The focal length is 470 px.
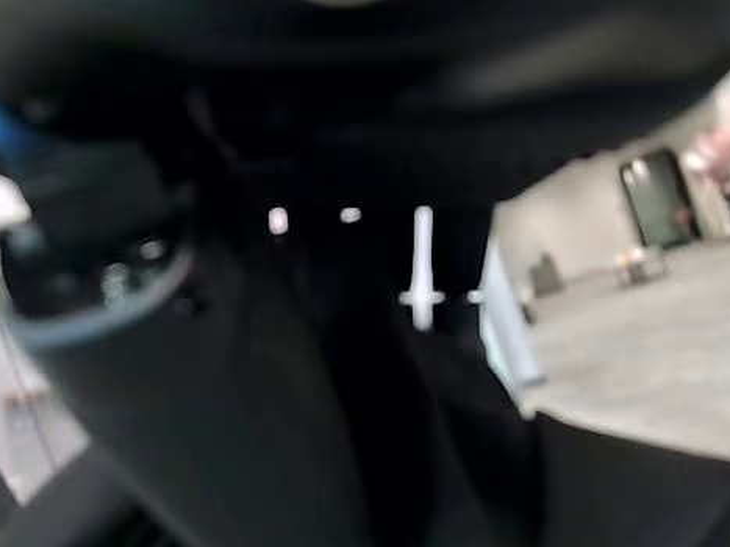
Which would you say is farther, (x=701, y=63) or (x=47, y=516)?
(x=47, y=516)

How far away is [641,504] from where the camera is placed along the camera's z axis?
6.9cm

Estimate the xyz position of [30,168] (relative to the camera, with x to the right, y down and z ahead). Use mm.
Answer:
(-37, -11, 56)

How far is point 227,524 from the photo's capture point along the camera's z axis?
62 mm

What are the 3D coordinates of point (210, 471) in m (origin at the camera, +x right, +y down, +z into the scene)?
(-0.020, 0.025, 0.060)

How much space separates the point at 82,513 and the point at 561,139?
9.6cm

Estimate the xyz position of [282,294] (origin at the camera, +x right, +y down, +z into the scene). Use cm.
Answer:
(-1.1, 0.3, 6.5)

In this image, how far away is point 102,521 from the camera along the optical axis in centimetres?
7.8

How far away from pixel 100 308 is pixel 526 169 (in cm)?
5.6

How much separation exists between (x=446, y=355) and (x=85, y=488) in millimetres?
69

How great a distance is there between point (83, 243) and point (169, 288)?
1.2cm

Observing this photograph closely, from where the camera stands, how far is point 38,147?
0.055 m

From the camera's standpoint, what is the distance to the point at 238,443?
0.194 feet

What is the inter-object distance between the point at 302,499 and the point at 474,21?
0.202 feet

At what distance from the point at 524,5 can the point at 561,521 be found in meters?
0.070

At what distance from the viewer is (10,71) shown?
5.3 cm

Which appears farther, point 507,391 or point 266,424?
point 507,391

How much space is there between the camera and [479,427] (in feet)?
0.267

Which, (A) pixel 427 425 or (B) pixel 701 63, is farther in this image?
(A) pixel 427 425

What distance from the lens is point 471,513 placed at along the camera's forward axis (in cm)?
6.9

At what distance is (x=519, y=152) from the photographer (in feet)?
0.208
